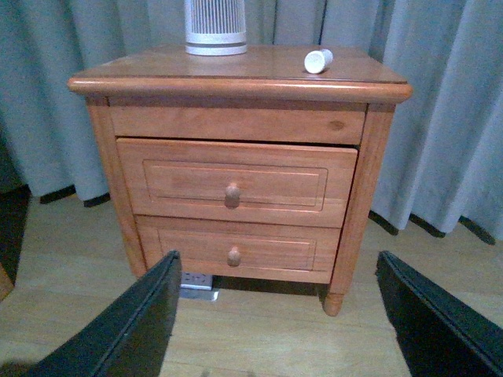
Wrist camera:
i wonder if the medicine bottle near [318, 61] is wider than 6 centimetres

nope

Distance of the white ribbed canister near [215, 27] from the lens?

Close to 59.9 centimetres.

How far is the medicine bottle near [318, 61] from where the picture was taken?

43.8 centimetres or so.

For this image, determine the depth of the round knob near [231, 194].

52.1 centimetres.

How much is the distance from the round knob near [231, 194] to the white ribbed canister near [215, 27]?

Close to 33.3 centimetres.

